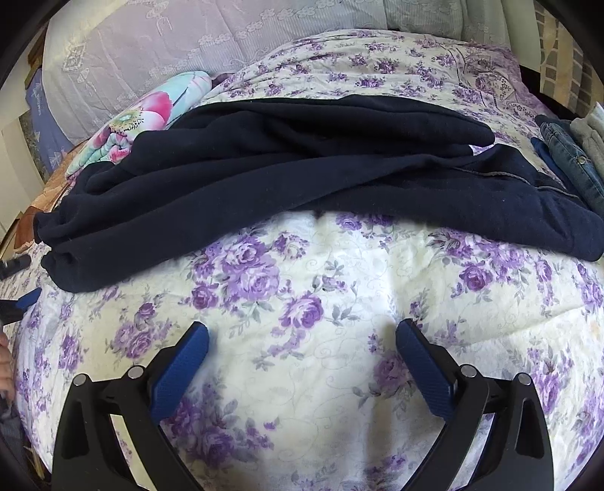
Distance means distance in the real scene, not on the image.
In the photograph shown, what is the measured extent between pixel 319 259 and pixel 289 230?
0.098ft

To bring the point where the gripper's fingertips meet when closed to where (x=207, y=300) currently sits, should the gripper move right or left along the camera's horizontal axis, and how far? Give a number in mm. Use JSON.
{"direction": "left", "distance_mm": 56}

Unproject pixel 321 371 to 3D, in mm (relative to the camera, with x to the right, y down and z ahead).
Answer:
(7, 48, 91)

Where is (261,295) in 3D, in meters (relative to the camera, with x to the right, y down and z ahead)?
(-0.022, 0.020, 0.120)

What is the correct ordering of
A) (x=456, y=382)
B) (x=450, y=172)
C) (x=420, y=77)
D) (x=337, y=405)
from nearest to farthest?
(x=456, y=382), (x=337, y=405), (x=450, y=172), (x=420, y=77)

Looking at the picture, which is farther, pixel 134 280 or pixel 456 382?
pixel 134 280

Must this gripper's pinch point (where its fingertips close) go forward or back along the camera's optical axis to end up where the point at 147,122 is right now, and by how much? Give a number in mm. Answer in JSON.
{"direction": "forward", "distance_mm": 247}

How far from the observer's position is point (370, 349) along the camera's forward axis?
0.309 feet

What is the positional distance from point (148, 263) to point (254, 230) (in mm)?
77

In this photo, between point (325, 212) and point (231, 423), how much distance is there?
134 mm

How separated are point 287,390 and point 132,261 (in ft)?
0.42

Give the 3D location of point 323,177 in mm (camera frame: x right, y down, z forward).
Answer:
(12, -49, 136)

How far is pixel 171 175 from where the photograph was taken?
0.14 meters

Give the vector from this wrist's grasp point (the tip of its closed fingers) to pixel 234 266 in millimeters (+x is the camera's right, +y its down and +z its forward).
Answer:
(-43, -31, 6)

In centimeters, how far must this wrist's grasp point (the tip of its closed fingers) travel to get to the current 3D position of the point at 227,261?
6.0

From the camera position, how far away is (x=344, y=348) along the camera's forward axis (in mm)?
96

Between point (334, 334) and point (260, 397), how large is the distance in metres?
0.04

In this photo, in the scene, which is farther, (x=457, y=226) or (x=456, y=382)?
(x=457, y=226)

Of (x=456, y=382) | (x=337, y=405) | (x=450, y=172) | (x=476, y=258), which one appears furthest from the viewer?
(x=450, y=172)

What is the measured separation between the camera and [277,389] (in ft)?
0.29

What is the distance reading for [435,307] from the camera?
0.10 meters

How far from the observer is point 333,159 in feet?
0.46

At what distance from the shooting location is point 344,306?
0.358 feet

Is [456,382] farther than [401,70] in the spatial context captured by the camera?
No

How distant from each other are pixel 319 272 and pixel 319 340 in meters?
0.04

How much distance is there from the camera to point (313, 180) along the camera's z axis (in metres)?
0.14

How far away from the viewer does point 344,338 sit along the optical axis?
99mm
